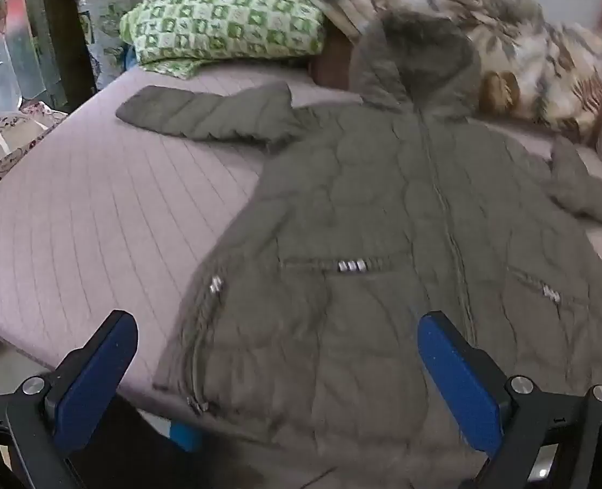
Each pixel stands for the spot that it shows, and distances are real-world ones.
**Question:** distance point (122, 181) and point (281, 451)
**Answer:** 17.1 in

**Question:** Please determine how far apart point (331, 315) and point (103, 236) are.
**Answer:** 11.6 in

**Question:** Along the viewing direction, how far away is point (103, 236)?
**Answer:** 14.4 in

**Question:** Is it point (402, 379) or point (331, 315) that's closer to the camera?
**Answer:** Point (402, 379)

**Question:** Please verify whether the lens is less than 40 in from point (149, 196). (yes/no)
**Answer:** Yes

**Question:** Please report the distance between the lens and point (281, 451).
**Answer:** 8.9 in

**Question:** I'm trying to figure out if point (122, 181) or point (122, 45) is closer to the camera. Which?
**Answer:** Point (122, 181)

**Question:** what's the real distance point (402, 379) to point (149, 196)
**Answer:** 15.6 in

